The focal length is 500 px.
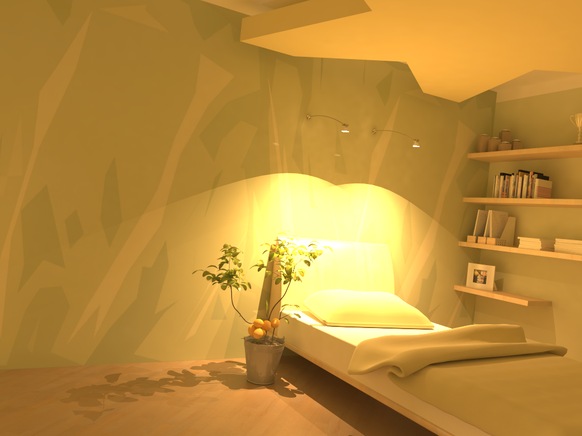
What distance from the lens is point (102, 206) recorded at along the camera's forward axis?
309 cm

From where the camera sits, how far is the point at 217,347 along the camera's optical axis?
11.5 ft

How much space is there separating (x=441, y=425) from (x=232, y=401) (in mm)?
1140

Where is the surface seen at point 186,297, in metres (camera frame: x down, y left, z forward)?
(0.54, 0.70, 3.38)

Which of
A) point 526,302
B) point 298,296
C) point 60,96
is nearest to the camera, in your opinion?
point 60,96

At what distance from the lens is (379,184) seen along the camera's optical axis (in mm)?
4112

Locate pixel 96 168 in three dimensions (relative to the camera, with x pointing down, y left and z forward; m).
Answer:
(-0.30, 1.18, 3.07)

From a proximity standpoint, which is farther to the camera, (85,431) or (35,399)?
(35,399)

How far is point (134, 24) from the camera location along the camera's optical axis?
3131 millimetres

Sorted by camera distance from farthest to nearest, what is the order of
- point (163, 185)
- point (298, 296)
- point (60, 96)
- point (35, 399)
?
point (298, 296)
point (163, 185)
point (60, 96)
point (35, 399)

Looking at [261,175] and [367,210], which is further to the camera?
[367,210]

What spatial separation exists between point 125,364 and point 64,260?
30.1 inches

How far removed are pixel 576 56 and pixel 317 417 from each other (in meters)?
2.55

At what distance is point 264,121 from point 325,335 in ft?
5.15

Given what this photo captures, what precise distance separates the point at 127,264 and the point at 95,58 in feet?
4.18

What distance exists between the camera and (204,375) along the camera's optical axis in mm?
3133

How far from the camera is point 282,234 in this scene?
12.1 feet

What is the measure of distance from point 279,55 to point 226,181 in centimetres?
100

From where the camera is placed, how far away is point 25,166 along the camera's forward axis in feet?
9.46

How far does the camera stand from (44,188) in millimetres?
2935

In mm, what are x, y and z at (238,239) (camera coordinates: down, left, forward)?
(150, 369, 3537)

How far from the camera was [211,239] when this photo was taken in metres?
3.44

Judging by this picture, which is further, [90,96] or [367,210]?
[367,210]
